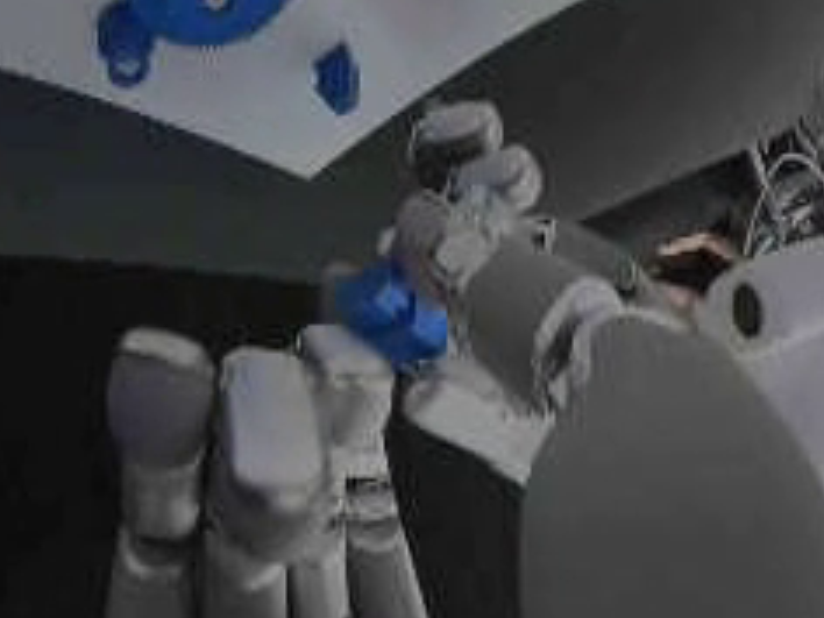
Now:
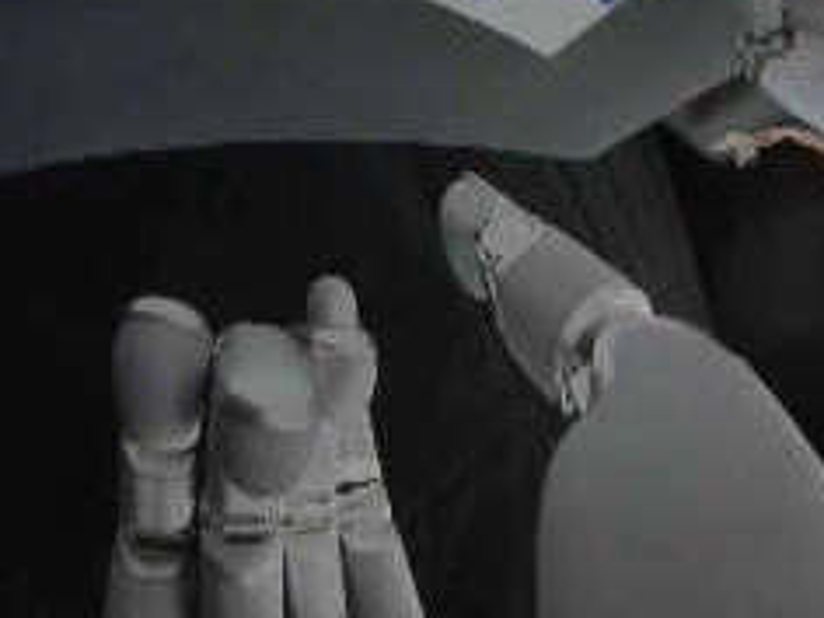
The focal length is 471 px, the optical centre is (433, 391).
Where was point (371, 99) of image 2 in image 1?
[71, 214]
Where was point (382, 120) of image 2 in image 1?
[101, 239]
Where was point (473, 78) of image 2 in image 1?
[209, 198]
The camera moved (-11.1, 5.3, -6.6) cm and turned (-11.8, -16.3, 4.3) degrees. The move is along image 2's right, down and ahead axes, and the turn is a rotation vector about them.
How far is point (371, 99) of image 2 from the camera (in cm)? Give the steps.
Match in image 1: (71, 214)
Lens distortion: too large to triangulate
Depth ≈ 32.5 cm
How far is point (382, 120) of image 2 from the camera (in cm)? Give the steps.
Match in image 1: (101, 239)
Lens distortion: too large to triangulate
Depth ≈ 36.6 cm
